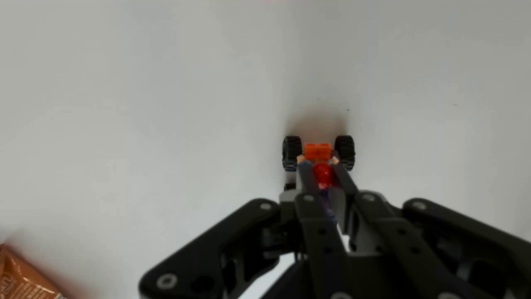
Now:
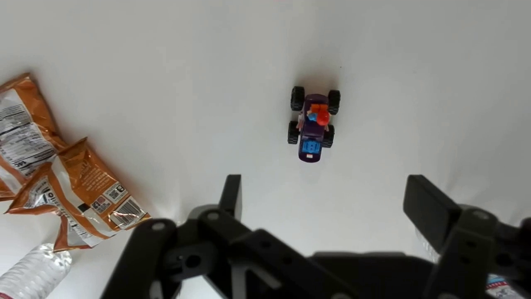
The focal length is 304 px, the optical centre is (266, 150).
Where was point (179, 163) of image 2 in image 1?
[141, 257]
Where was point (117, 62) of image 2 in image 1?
[26, 137]
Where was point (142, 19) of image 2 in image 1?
[49, 73]
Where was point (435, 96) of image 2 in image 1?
[490, 127]
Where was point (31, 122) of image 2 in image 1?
out of view
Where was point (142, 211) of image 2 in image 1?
out of view
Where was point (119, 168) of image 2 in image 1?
[60, 272]
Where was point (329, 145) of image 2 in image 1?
hidden
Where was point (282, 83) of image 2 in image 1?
[269, 136]
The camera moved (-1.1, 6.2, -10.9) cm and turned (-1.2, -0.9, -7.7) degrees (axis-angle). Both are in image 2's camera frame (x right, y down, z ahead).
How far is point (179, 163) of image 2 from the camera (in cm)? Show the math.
Match in image 1: (141, 257)
Lens distortion: small
With the camera's turn undone = (141, 257) rotated by (1.2, 0.9, 7.7) degrees = (135, 232)
Shift in y = 232 − 163 = 69 px
Pixels from centre = 232 − 150 = 82 px
Depth = (focal length × move down − pixels from centre × move ahead) / shift = (304 × 6.2 − 82 × (-10.9)) / 69 = (1884.8 − (-893.8)) / 69 = 2778.6 / 69 = 40.3 cm
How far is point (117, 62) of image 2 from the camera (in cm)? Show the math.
Match in image 1: (26, 137)
Lens distortion: small
With the camera's turn undone = (26, 137) rotated by (1.2, 0.9, 7.7) degrees = (37, 99)
Shift in x = 37 − 117 = -80 px
Pixels from centre = 37 − 266 = -229 px
Depth = (focal length × move right − pixels from centre × move ahead) / shift = (304 × (-1.1) − (-229) × (-10.9)) / (-80) = (-334.4 − 2496.1) / (-80) = -2830.5 / (-80) = 35.4 cm
